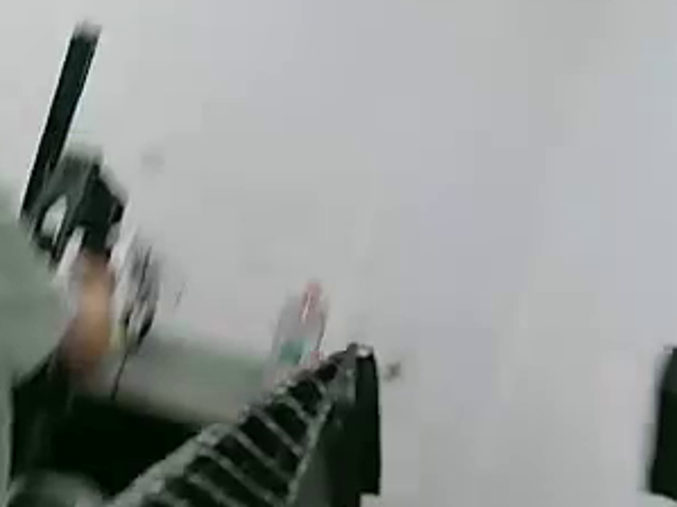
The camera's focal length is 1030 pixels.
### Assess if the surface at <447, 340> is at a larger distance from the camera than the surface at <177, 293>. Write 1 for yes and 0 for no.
0

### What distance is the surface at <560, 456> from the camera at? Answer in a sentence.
From where the picture was taken, the surface at <560, 456> is about 1.16m away.

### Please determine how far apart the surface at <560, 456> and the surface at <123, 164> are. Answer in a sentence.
The 3D distance between the surface at <560, 456> and the surface at <123, 164> comes to 1.49m.

